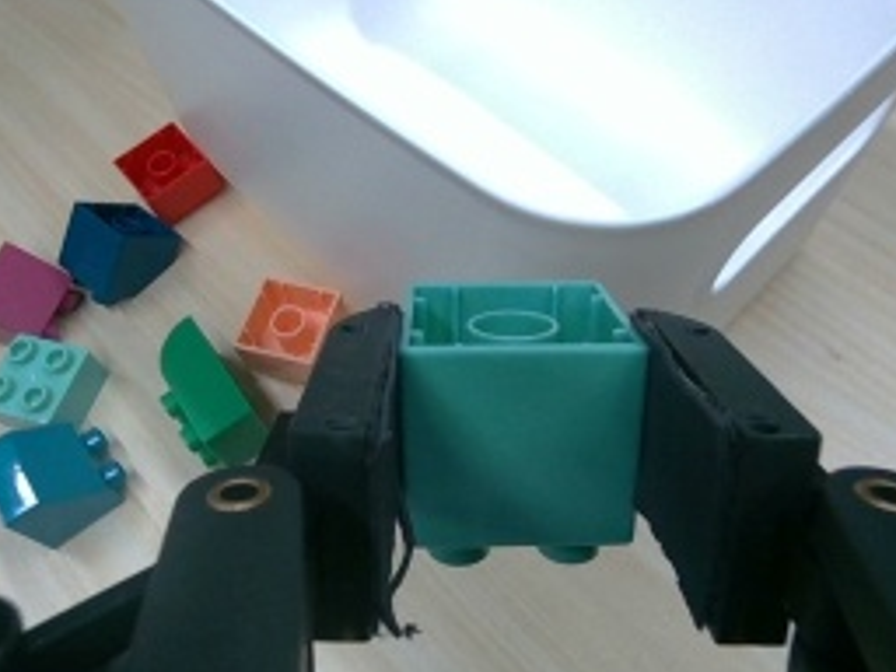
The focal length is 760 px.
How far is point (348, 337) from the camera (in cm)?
9.3
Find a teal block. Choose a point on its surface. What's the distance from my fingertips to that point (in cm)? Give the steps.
Where the fingertips would meet: at (509, 362), depth ≈ 11.2 cm
Teal block: at (516, 411), depth ≈ 9.1 cm
Ahead = object depth - fingertip depth = 9.1 - 11.2 = -2.1 cm
Right of the fingertips ≈ -0.1 cm
Down from the fingertips ≈ 0.5 cm
Distance = √(ahead² + right² + down²) = √((-2.1)² + (-0.1)² + 0.5²) = 2.2 cm
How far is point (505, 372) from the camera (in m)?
0.089
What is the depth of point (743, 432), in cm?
7.0
